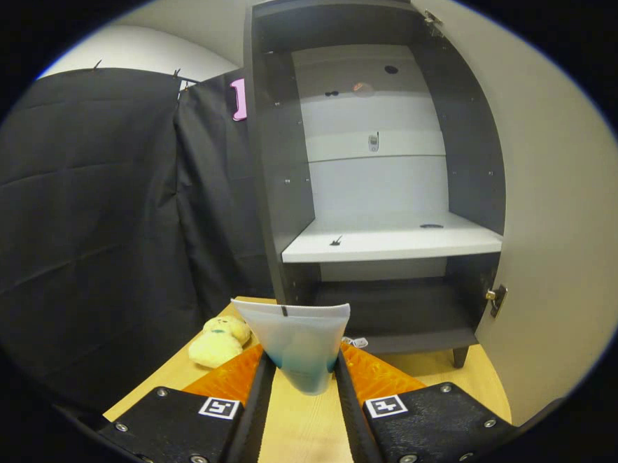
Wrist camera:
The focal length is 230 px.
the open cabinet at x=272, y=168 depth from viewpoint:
12.4 inches
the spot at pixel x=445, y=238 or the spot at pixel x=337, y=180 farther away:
The spot at pixel x=337, y=180
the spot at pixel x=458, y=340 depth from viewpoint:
11.7 inches
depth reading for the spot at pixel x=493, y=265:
11.2 inches
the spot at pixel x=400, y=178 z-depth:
20.7 inches
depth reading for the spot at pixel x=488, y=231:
12.5 inches
